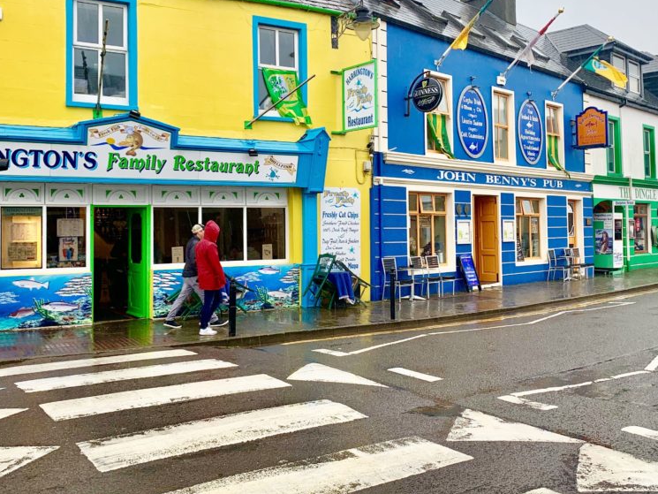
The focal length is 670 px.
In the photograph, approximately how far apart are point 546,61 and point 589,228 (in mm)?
6015

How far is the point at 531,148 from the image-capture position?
20.7 metres

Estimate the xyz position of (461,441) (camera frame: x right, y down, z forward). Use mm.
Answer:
(1092, 1596, 5574)

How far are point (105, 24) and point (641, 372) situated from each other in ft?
34.6

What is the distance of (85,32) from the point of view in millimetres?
12236

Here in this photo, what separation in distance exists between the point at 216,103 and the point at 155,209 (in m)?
2.50

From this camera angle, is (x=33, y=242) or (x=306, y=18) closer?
(x=33, y=242)

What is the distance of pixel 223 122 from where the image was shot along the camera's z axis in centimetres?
1359

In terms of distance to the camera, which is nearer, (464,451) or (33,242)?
(464,451)

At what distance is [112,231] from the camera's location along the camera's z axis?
14148 millimetres

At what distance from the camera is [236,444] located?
17.9ft

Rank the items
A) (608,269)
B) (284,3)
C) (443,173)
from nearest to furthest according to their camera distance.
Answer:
(284,3) → (443,173) → (608,269)

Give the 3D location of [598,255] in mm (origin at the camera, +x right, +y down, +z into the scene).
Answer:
(9554, 304, 23641)

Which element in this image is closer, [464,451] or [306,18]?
[464,451]

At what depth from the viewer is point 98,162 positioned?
11888 mm

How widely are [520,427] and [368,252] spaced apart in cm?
1002

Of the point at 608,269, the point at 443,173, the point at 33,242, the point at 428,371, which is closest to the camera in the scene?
the point at 428,371

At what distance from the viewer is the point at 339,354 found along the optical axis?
31.3 feet

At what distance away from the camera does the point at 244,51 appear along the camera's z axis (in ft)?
45.3

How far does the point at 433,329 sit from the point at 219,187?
517 centimetres

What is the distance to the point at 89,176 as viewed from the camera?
466 inches

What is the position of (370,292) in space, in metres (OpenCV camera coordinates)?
(0.99, 1.08, 15.91)

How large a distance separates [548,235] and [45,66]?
15723mm
